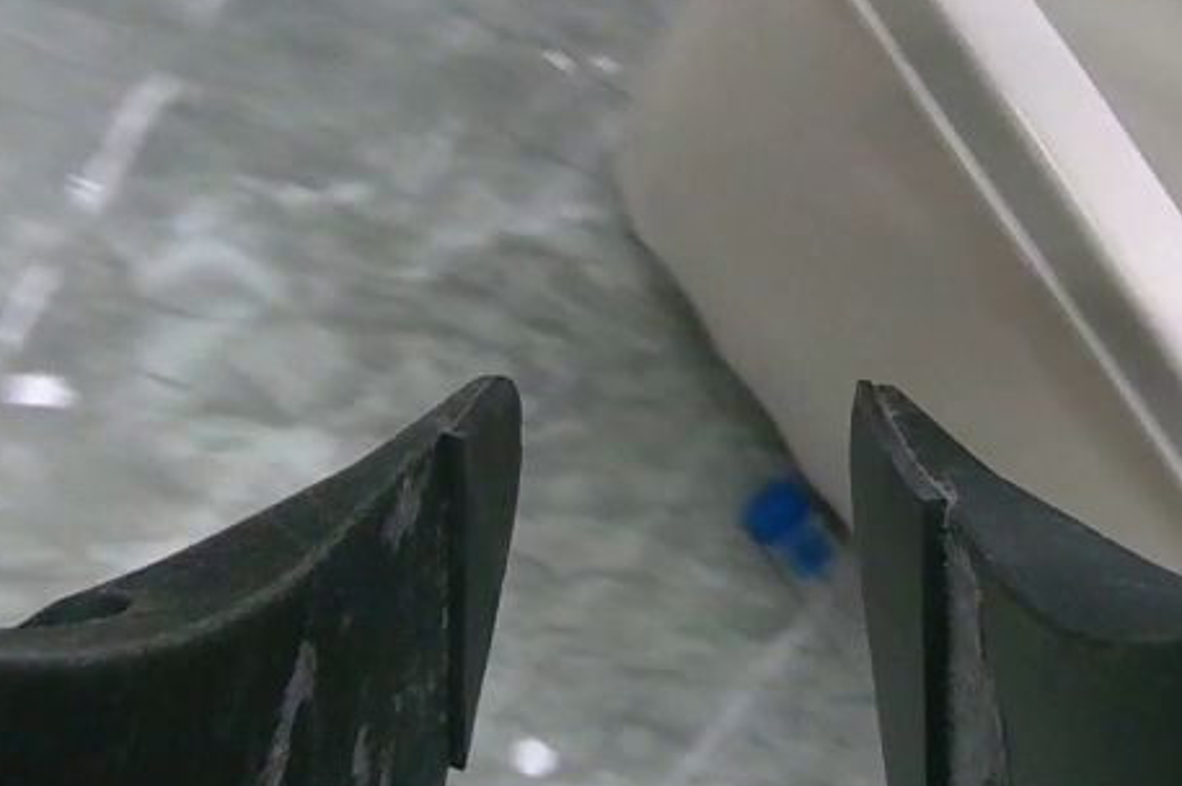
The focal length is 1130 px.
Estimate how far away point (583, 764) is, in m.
0.218
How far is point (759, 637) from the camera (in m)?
0.239
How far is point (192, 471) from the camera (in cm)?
20.3
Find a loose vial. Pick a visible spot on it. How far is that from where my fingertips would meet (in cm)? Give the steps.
Where the fingertips would meet: at (683, 413), depth: about 14.9 cm
Loose vial: at (792, 528), depth: about 23.9 cm
Ahead = object depth - fingertip depth = 23.9 - 14.9 = 9.0 cm
Right of the fingertips: about 2.0 cm
Down from the fingertips: about 3.6 cm
Distance = sqrt(ahead^2 + right^2 + down^2) = sqrt(9.0^2 + 2.0^2 + 3.6^2) = 9.9 cm
